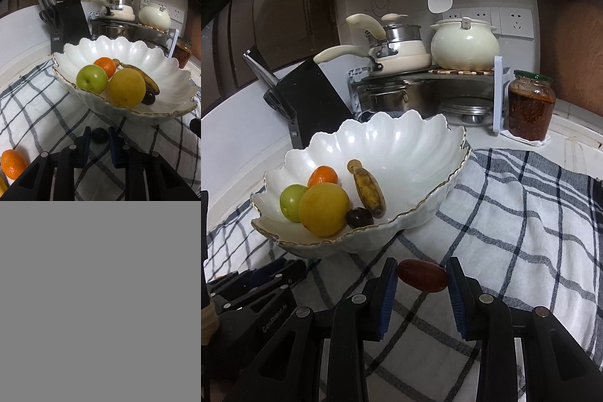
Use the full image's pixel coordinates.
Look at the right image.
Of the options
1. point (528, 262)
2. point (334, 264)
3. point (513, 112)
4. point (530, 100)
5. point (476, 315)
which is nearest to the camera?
point (476, 315)

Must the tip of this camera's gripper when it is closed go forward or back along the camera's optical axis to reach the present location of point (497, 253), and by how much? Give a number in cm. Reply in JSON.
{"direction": "forward", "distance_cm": 3.3}

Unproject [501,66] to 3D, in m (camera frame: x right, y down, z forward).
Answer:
(0.161, -0.237, 0.233)

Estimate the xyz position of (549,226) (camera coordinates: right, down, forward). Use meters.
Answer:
(0.164, 0.026, 0.165)

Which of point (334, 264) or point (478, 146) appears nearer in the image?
point (334, 264)

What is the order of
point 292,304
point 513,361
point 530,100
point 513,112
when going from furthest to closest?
point 513,112
point 530,100
point 292,304
point 513,361

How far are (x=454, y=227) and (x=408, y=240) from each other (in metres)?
0.05

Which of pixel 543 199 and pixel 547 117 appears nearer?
pixel 543 199

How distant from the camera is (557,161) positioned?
0.844 feet

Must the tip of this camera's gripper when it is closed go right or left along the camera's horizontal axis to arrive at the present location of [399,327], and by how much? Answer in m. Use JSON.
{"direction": "left", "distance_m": 0.018}

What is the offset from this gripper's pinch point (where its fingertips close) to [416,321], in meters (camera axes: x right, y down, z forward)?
(-0.005, 0.051, 0.004)

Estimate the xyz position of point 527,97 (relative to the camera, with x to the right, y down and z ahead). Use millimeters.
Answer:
(224, -199, 259)

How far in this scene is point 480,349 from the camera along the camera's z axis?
0.10 m

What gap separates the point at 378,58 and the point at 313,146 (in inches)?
10.74

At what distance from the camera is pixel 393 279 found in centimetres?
9.8

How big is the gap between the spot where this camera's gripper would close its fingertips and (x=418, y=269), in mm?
18

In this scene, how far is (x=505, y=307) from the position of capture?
0.06 m

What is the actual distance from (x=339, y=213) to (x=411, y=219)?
82 millimetres

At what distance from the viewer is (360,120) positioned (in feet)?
1.36

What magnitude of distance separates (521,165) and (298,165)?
0.36 meters

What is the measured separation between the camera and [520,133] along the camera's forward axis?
1.040 feet

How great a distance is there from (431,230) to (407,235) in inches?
1.05

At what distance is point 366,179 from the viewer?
220 millimetres

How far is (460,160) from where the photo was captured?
0.608 feet

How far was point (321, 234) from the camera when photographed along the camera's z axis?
185mm

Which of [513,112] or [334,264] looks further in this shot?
[513,112]

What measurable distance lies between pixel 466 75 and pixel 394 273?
0.36 metres
